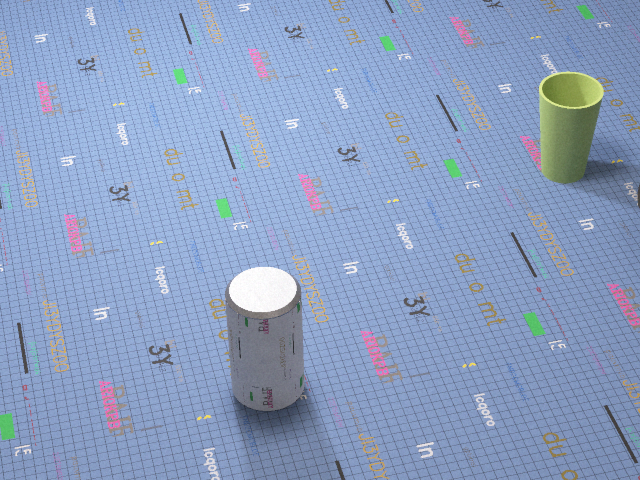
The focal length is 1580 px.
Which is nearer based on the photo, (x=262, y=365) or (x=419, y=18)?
(x=262, y=365)

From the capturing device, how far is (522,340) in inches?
58.16

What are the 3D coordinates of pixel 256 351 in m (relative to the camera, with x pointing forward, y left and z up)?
(1.360, 0.055, -0.096)

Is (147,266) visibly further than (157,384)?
Yes

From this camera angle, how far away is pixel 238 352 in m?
1.37

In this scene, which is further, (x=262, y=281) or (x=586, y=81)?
(x=586, y=81)

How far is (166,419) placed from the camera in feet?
4.62

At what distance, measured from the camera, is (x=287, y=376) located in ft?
4.55

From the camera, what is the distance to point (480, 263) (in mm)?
1561

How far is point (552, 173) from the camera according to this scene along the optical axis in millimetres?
1651

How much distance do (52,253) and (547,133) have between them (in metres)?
0.52

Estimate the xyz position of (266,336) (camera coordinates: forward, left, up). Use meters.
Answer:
(1.348, 0.046, -0.083)

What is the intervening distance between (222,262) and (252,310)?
0.24m

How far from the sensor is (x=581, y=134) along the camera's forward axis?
1608mm

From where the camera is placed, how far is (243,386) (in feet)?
4.58

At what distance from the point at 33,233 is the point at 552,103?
54.3 cm

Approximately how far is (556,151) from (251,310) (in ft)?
1.46
